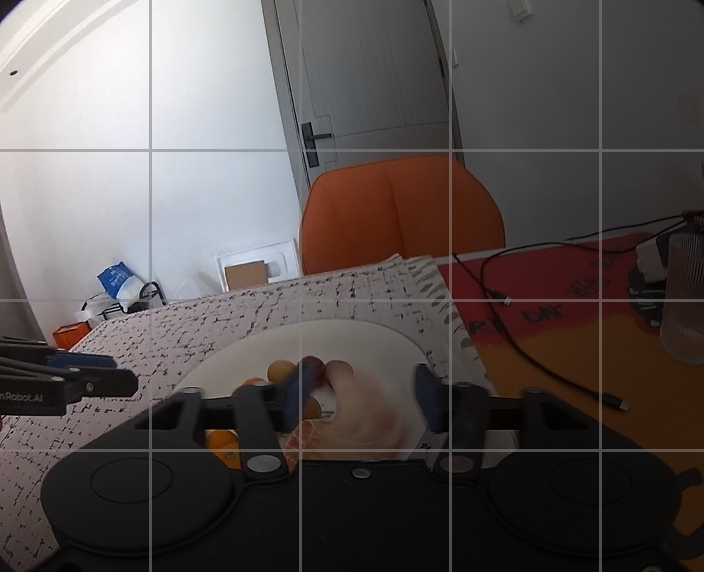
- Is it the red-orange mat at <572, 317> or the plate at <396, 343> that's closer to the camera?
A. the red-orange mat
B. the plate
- B
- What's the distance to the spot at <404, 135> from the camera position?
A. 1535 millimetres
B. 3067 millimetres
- A
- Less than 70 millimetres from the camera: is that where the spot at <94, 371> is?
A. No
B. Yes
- A
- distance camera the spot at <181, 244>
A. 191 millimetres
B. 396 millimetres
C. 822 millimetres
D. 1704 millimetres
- D
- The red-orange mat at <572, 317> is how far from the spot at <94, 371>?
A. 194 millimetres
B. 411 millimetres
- B
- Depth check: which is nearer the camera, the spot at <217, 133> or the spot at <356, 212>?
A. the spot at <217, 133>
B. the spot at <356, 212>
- B
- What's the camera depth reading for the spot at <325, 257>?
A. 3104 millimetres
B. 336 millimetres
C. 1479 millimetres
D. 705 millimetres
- D
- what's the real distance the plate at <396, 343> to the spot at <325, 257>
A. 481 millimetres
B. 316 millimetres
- A
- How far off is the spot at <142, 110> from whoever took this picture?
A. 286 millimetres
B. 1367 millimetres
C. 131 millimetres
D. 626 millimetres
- B
